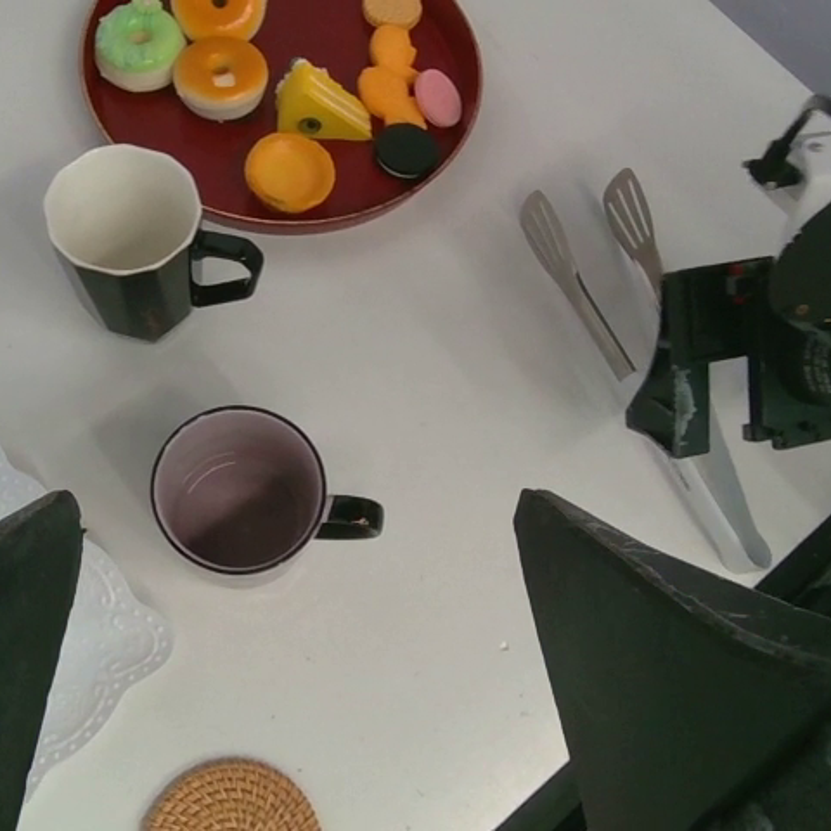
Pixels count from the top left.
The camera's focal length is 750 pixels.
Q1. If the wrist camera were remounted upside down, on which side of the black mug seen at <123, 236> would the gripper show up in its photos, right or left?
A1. left

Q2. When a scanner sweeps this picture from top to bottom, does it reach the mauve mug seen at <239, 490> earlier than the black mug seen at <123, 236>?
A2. no

